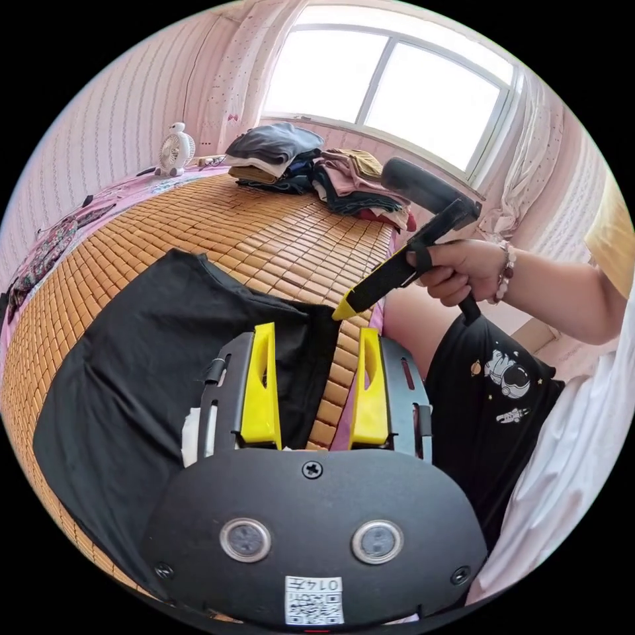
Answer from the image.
For this image, determine the depth of point (197, 228). Give it in inches.
=> approx. 13.5 inches
depth check: point (243, 358) beyond point (294, 305)? Return a boolean.
=> false
Compute the norm of the vector from point (317, 440) to point (243, 358). Give it in inches.
=> approx. 5.4 inches
Find the distance between point (269, 255) and the camera. Give it in inches.
=> approx. 12.9 inches
